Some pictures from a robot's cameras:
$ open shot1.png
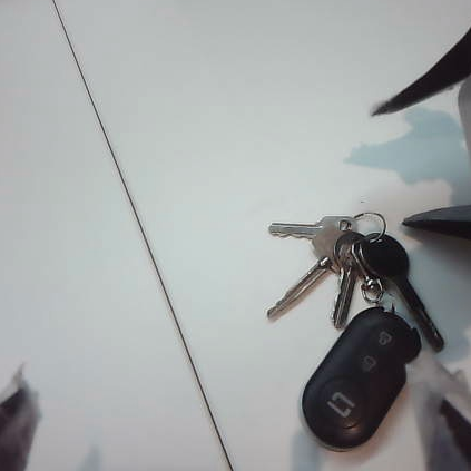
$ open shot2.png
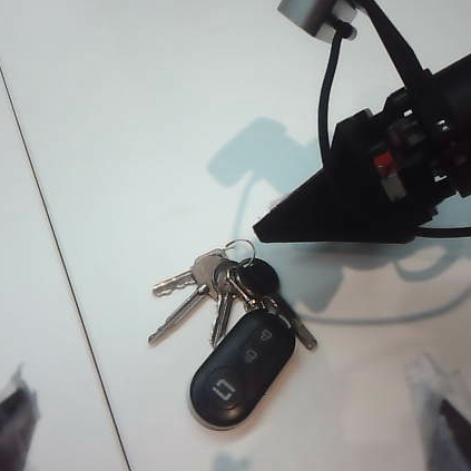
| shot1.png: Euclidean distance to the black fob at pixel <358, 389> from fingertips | 14.3cm. |
